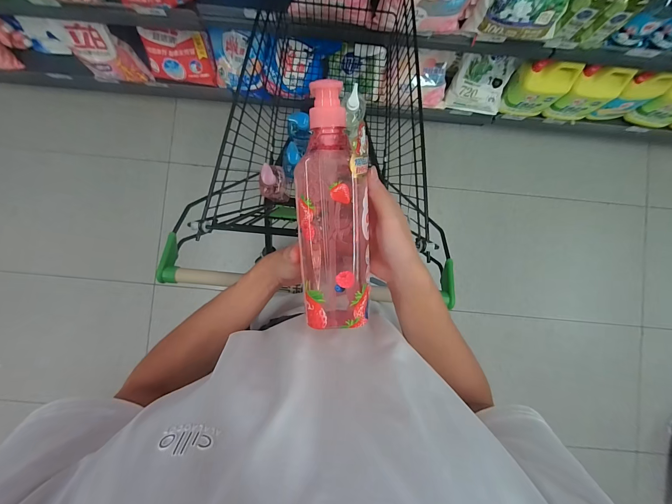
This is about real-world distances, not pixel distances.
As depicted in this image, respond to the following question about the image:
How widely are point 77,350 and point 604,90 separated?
2.73m

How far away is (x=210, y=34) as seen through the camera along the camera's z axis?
1225 mm

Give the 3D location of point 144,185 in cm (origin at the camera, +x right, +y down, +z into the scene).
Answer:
(-99.9, -34.8, 154.2)

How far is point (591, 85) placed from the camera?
1.20m

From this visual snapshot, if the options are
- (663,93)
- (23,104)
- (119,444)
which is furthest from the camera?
(23,104)

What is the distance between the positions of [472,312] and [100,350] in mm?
1921

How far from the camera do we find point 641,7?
86.1 cm

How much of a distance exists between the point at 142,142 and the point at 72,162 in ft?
1.32

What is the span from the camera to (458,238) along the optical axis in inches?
59.62

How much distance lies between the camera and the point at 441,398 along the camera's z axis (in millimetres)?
267

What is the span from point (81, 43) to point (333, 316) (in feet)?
5.27

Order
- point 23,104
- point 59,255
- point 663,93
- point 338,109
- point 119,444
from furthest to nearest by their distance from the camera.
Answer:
point 59,255 → point 23,104 → point 663,93 → point 338,109 → point 119,444

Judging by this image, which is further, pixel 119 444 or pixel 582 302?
pixel 582 302

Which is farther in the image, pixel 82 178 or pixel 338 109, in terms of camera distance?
pixel 82 178

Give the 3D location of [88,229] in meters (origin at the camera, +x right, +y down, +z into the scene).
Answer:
(-1.328, -0.120, 1.589)

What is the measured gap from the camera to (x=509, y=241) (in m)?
1.49

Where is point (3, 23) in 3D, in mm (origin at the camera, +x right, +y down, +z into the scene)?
(-1405, -966, 1252)

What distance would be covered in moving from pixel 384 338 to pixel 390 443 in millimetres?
144

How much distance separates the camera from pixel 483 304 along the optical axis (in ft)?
5.08

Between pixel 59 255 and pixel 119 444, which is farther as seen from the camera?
pixel 59 255

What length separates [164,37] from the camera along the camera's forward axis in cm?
121.9

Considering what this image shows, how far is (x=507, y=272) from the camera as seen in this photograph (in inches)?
59.48

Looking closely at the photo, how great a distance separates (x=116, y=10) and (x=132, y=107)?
0.48 meters
